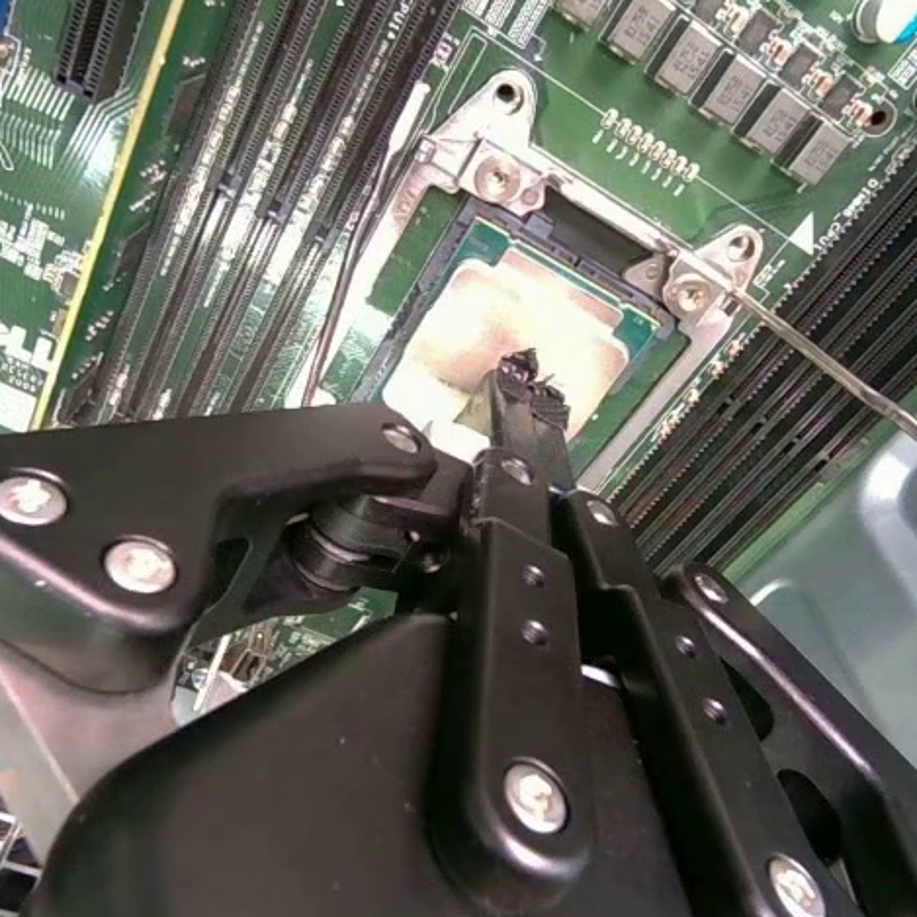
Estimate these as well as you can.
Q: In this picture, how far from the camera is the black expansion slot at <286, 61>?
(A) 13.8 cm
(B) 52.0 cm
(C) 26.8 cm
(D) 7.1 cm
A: (A) 13.8 cm
